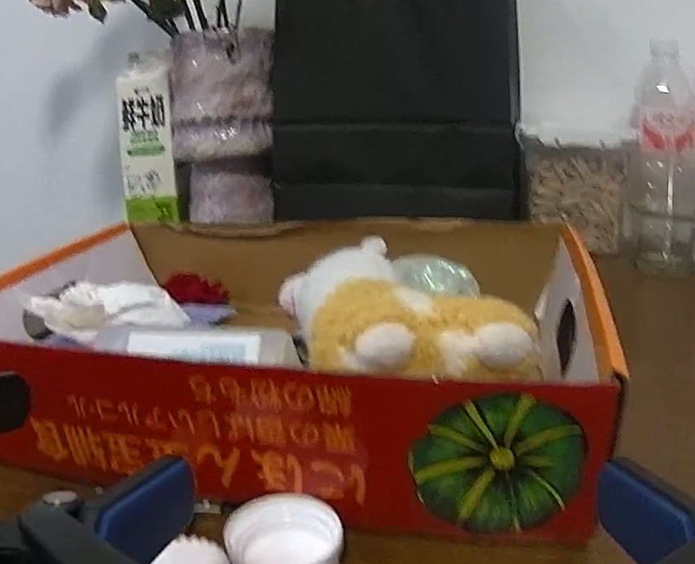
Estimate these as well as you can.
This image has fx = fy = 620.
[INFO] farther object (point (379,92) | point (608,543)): Point (379,92).
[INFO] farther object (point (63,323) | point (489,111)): Point (489,111).
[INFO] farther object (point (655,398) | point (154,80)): Point (154,80).
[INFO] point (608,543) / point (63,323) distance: 283mm.
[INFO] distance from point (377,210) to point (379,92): 122mm.
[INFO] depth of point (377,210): 636mm.
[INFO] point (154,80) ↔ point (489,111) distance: 408mm.
